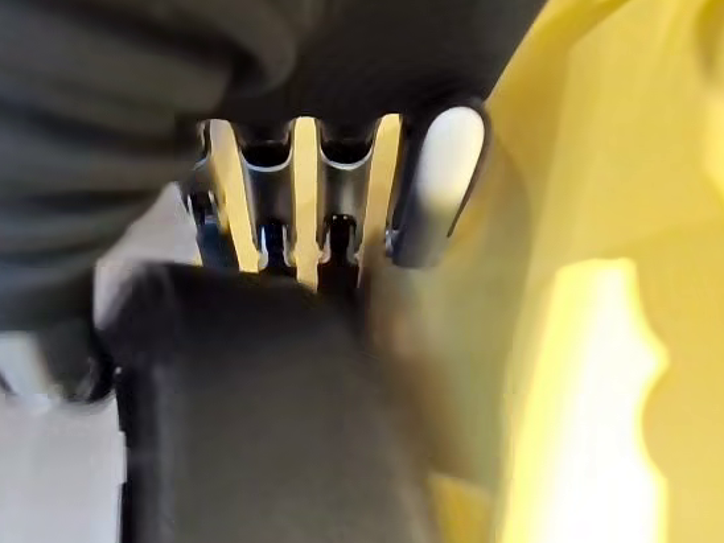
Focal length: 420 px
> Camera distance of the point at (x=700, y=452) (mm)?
125 mm
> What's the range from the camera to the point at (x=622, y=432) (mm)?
130 mm
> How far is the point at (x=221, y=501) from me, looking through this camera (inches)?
2.3 in
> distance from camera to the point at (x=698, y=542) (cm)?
11.7 cm
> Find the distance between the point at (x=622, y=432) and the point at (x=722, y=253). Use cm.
6.3 cm
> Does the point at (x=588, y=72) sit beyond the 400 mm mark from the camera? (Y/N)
N
